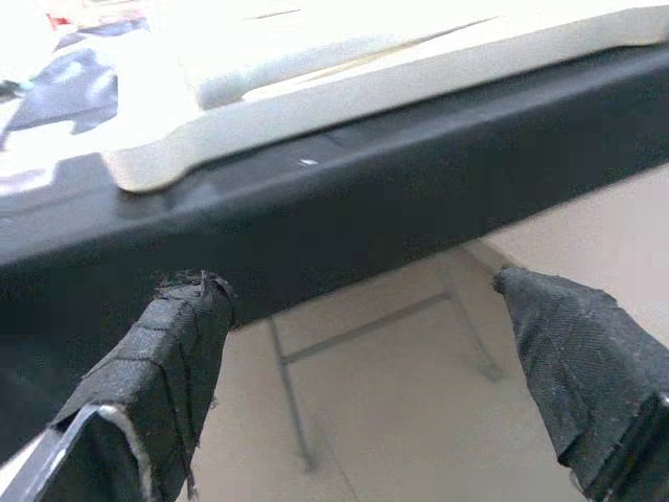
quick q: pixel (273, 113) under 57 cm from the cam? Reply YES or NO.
YES

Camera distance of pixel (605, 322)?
Pixel (605, 322) sits about 7.2 cm away.

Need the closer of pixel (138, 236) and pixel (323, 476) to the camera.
Pixel (138, 236) is closer.

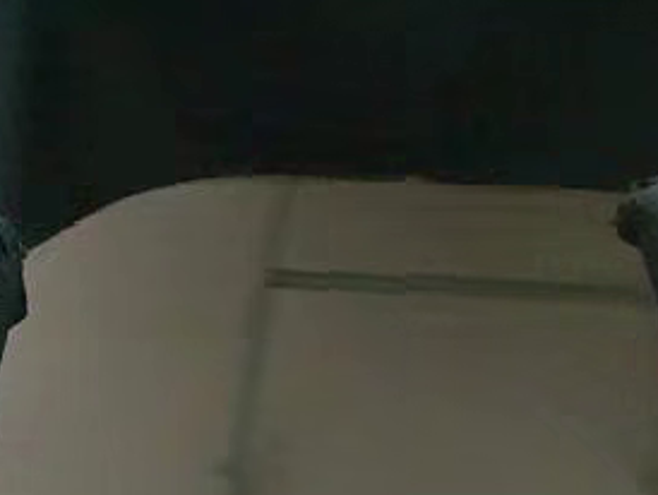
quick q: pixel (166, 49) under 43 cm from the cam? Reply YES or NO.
YES

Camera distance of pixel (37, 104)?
Pixel (37, 104) sits about 24.0 cm away.

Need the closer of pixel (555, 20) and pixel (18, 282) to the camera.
Pixel (18, 282) is closer.

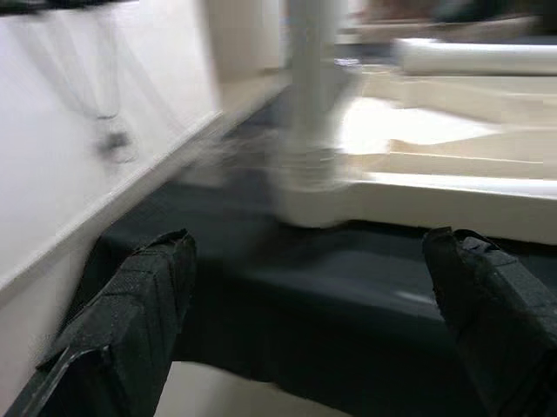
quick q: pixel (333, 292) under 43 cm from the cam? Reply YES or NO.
YES

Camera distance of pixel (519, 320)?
Pixel (519, 320) sits about 6.5 cm away.

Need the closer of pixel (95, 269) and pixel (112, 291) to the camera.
Pixel (112, 291) is closer.

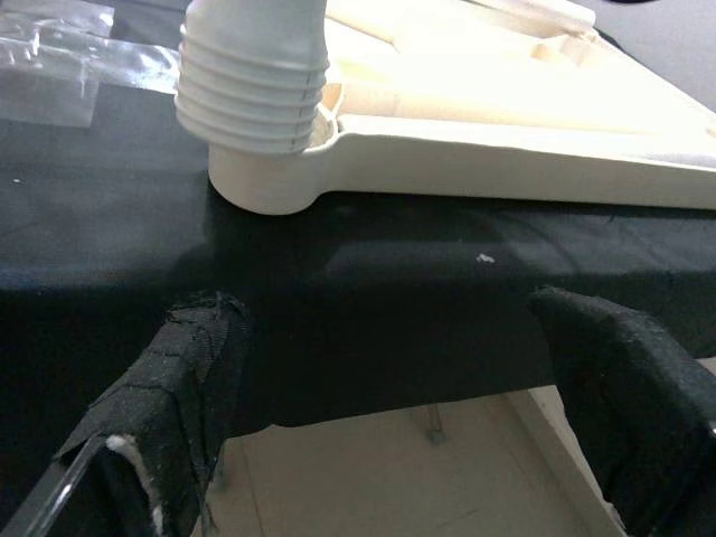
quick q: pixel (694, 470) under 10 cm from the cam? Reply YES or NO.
YES

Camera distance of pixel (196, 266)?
Pixel (196, 266) sits about 17.3 cm away.

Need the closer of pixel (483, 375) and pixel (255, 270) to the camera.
Pixel (255, 270) is closer.

